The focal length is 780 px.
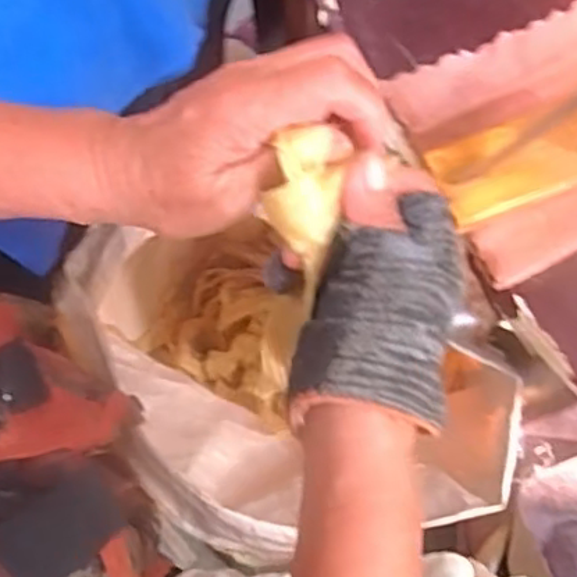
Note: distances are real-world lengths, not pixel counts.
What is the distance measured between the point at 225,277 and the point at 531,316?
1.305 feet

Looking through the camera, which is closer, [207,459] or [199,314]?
[207,459]

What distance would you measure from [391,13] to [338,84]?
0.201m

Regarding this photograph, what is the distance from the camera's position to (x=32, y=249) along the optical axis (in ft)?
1.598

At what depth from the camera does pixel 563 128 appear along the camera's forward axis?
42.3 cm

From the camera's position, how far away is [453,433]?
660 mm

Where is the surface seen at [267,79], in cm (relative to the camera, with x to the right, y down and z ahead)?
(-0.8, -8.2, 31.6)

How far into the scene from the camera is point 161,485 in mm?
487

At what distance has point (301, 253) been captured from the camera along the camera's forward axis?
0.325 m

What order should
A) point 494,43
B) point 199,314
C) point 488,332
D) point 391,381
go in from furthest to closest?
1. point 199,314
2. point 488,332
3. point 494,43
4. point 391,381

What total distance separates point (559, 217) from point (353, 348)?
0.648ft

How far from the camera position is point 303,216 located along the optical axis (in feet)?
1.039

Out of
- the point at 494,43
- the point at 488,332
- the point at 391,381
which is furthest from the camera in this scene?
the point at 488,332

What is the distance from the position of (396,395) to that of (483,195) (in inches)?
6.80

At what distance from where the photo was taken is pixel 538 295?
43.3 centimetres

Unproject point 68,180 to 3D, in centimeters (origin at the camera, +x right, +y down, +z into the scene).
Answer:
(-9.5, -4.6, 34.5)

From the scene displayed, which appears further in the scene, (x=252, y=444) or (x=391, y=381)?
(x=252, y=444)

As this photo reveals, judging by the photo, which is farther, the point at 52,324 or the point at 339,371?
the point at 52,324

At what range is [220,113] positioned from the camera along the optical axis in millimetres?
318

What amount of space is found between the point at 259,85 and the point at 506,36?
21.8 cm

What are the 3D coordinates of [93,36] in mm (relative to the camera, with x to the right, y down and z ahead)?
(-118, -152, 491)

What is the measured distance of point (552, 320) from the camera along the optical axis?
428mm

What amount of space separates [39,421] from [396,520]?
0.161 m
